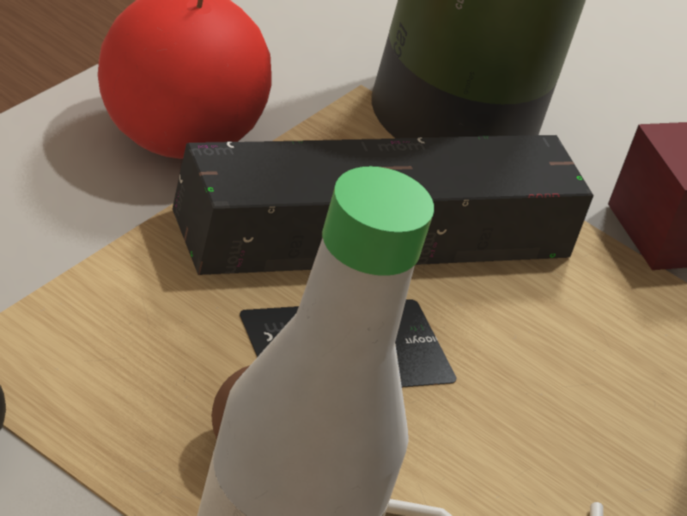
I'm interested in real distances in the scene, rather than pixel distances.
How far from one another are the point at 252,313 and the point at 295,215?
4.7cm

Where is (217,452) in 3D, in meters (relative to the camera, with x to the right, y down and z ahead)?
(-0.041, 0.063, 0.671)

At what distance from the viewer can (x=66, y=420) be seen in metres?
0.84

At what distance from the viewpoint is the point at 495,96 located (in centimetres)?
100.4

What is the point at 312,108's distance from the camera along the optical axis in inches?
41.02

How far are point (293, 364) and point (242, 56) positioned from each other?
333 millimetres

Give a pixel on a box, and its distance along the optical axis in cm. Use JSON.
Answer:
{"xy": [296, 180], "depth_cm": 92.5}

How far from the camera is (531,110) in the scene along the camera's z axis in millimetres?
1021

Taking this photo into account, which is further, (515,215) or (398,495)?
(515,215)

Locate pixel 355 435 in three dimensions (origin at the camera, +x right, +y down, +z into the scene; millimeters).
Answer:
(4, 55, 642)

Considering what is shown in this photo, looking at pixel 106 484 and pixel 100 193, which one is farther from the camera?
pixel 100 193

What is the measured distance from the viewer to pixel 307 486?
0.65 m

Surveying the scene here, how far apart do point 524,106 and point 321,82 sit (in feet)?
0.36

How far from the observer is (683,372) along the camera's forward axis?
94.6 centimetres

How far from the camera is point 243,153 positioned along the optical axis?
931mm

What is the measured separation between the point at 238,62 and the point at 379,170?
1.094ft

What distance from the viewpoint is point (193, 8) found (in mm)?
948

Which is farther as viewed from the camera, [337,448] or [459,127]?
[459,127]
